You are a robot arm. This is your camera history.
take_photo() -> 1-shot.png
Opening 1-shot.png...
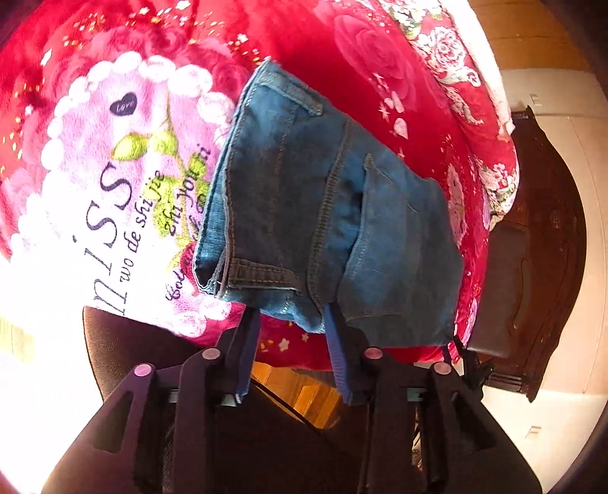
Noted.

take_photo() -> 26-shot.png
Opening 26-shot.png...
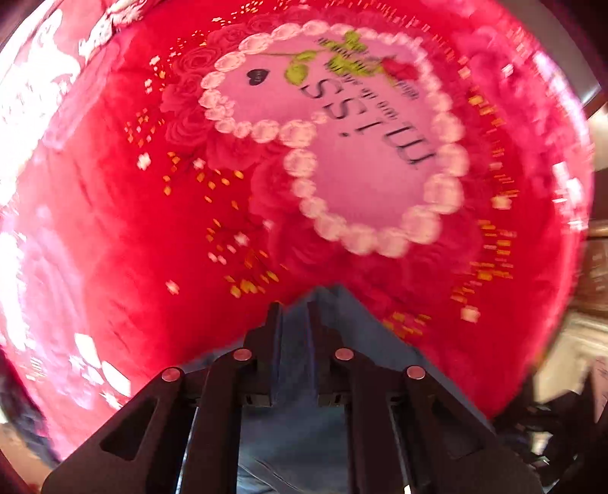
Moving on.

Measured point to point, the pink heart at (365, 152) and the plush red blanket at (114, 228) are 21.3 cm apart.
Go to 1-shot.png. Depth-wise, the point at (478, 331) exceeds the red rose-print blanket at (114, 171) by 73.8 cm.
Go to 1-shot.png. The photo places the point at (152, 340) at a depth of 13.9 cm.
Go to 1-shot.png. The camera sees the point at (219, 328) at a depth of 16.1 cm.
